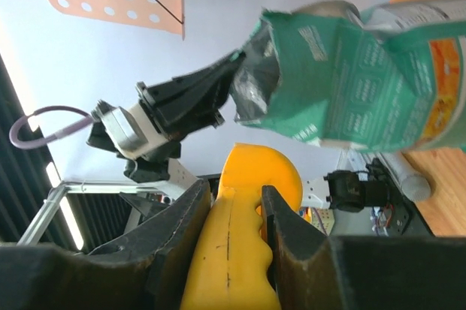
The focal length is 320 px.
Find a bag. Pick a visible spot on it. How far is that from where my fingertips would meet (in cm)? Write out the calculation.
Where the fingertips would meet: at (235, 188), depth ≈ 14.9 cm
Bag: at (390, 79), depth ≈ 33.7 cm
Forward = object depth − fingertip depth = 33.7 − 14.9 = 18.8 cm
Right of the fingertips ≈ 15.5 cm
Down from the fingertips ≈ -9.1 cm
Total distance = √(forward² + right² + down²) = √(18.8² + 15.5² + (-9.1)²) = 26.0 cm
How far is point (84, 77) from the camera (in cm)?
87.1
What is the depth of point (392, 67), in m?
0.334
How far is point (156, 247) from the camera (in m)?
0.077
